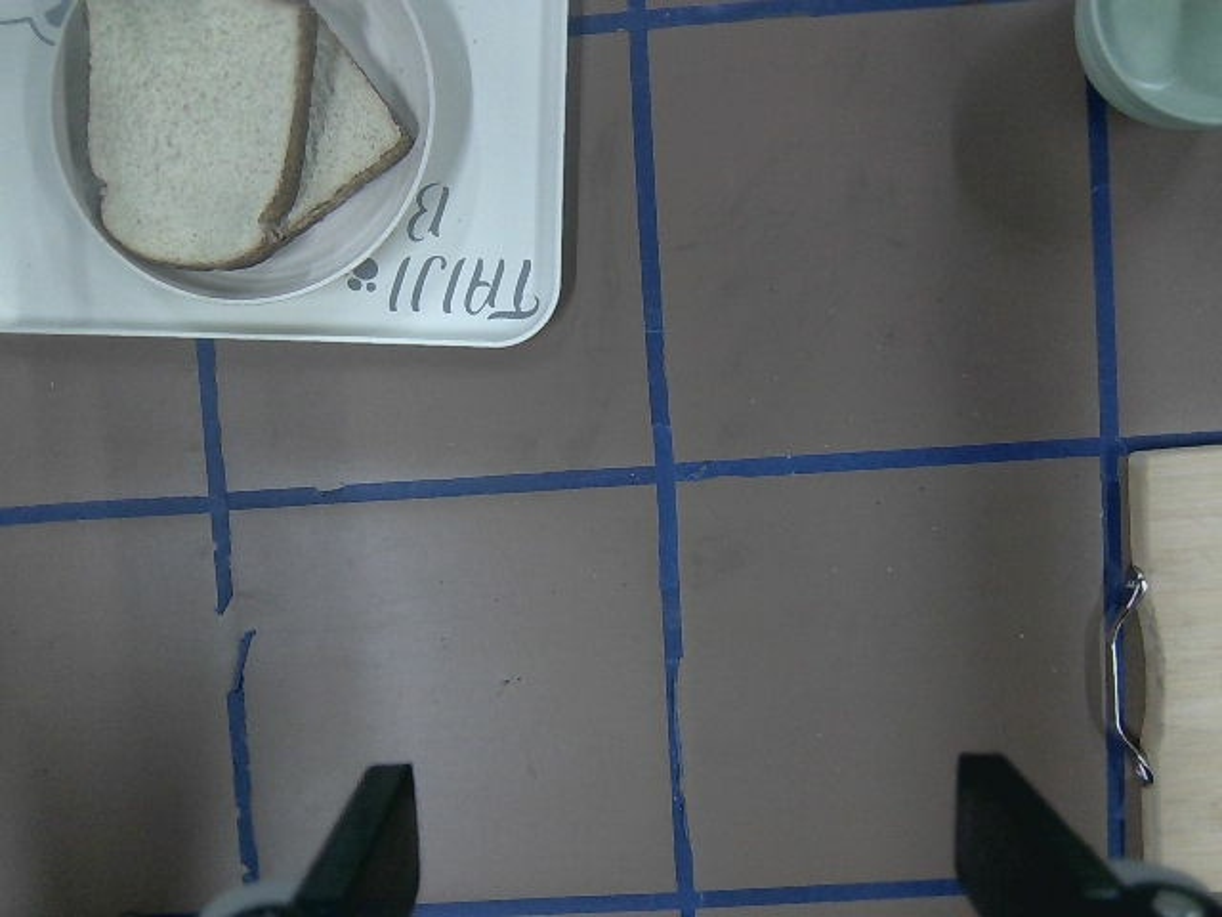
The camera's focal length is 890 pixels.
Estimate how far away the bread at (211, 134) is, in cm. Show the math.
Physical span ≈ 10.9 cm
Edge pixels: (88, 134), (306, 134)
Span in the image = 306 - 88 = 218 px
Depth = focal length · physical span / span in the image = 890 · 10.9 / 218 = 44.5 cm
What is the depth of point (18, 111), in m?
0.48
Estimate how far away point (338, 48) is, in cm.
43.5
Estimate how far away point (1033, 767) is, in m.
0.48
